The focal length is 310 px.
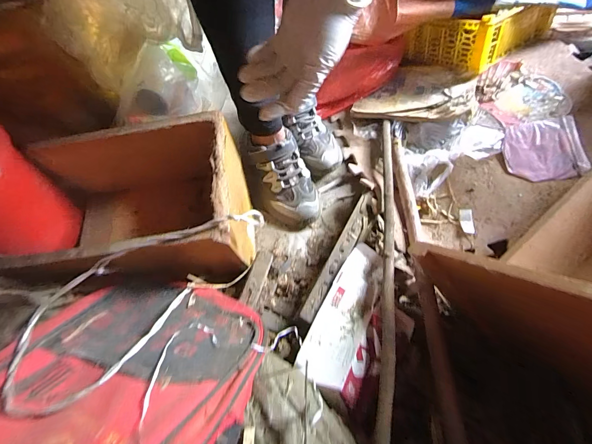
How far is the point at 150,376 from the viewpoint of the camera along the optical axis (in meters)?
0.313

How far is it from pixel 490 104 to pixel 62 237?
0.896 m

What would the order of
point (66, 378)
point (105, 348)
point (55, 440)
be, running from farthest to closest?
point (105, 348), point (66, 378), point (55, 440)

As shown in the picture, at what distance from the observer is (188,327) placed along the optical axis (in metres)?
0.379

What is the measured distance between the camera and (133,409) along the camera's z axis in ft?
0.943

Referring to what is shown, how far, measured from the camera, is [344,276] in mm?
488

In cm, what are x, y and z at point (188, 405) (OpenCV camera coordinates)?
(-10.1, 17.4, 29.1)

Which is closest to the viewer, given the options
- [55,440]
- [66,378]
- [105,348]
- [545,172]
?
[55,440]

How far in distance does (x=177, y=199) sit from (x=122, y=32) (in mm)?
277

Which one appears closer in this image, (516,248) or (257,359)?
(257,359)

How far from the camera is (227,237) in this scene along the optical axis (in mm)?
416

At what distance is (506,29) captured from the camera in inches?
26.81

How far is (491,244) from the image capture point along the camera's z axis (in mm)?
583

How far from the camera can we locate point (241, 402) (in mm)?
301

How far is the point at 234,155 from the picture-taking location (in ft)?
1.786

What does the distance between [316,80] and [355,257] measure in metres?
0.292

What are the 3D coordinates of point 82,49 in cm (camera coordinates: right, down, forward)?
(-33.2, -26.7, 47.8)

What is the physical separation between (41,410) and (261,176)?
47.1 centimetres

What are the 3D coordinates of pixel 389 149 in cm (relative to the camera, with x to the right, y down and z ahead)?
(19.6, -15.3, 64.9)

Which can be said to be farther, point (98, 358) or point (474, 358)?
point (474, 358)

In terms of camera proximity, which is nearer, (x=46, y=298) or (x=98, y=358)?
(x=98, y=358)

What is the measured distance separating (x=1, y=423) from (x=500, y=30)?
98.3cm

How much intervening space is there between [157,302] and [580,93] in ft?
2.903
